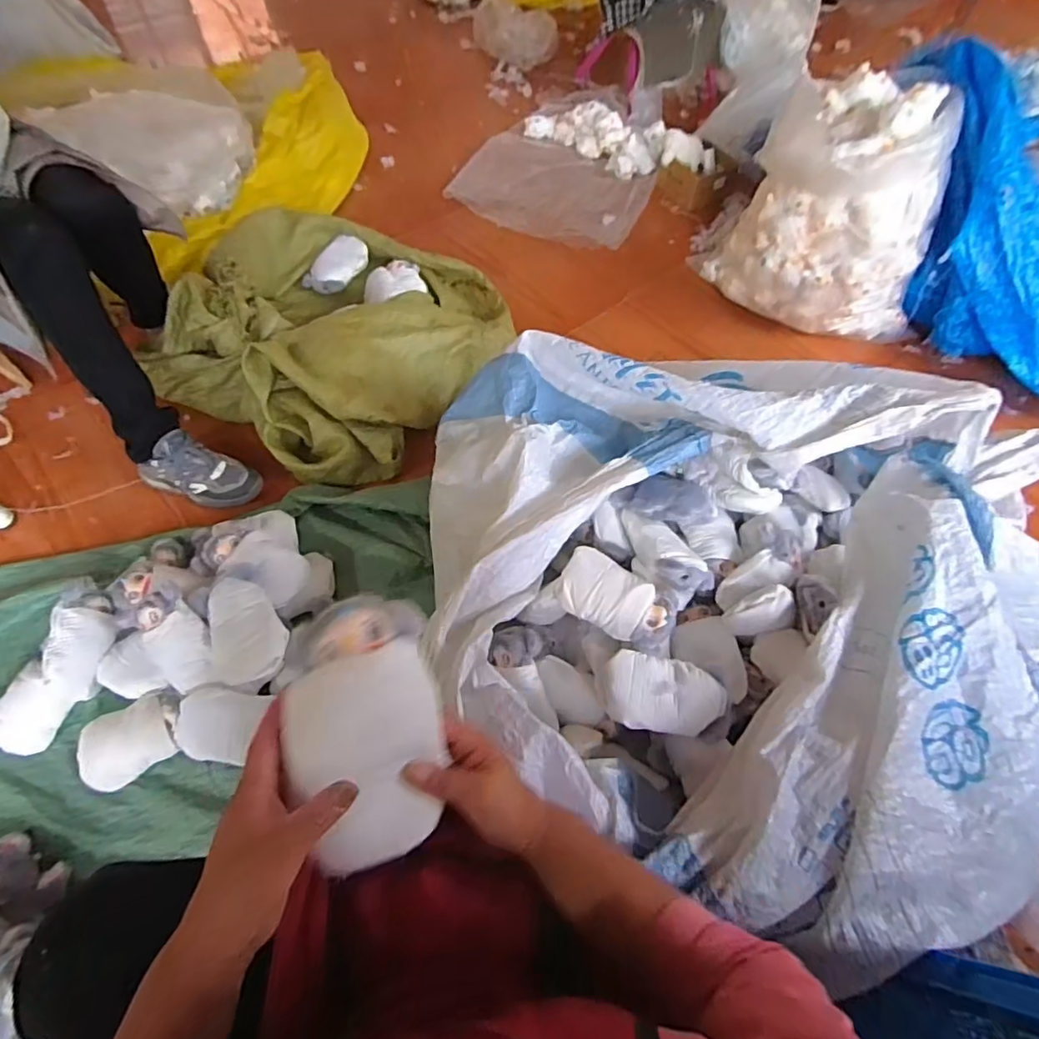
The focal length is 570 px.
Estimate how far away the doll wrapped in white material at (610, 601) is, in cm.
89.3
